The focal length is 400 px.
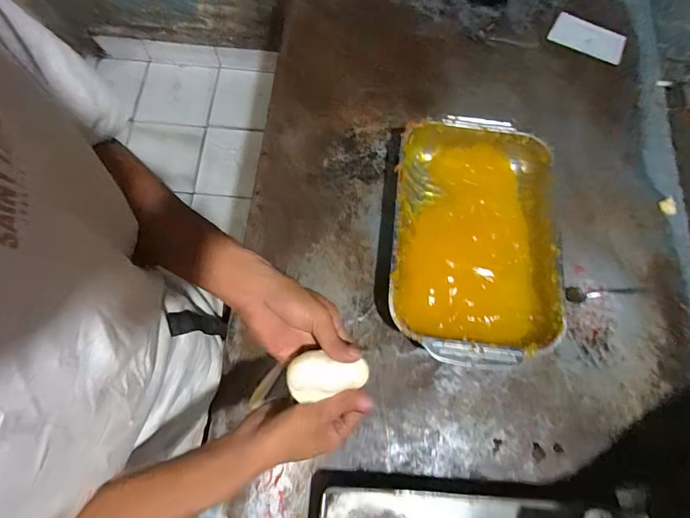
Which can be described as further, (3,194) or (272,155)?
(272,155)

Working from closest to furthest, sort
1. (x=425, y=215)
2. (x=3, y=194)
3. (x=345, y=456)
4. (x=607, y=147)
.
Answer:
(x=3, y=194), (x=345, y=456), (x=425, y=215), (x=607, y=147)

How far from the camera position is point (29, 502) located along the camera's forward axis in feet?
0.730

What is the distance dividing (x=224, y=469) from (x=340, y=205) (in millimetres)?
471

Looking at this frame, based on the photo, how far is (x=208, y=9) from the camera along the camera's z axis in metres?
1.422

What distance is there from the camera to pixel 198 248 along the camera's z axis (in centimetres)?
38.8

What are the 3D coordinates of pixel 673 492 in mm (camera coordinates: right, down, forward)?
(488, 346, 595)

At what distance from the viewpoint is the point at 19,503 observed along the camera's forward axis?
214mm

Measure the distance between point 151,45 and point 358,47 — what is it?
1.166m

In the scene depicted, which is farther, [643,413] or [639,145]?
[639,145]

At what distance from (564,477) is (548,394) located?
119 mm

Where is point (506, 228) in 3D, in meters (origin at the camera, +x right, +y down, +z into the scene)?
(0.275, -0.052, 0.680)

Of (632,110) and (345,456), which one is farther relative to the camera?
(632,110)

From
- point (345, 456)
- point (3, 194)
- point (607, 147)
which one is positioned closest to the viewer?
point (3, 194)

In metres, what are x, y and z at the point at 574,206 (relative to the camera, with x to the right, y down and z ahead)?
(0.422, -0.097, 0.737)

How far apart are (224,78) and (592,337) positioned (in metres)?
1.597

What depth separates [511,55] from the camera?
0.845 metres

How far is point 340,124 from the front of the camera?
0.781 meters

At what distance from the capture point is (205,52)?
63.40 inches

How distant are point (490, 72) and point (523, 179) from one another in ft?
0.844

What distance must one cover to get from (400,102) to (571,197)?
0.370 metres

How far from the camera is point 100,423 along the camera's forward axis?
0.268 m

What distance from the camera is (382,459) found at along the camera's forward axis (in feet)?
1.964
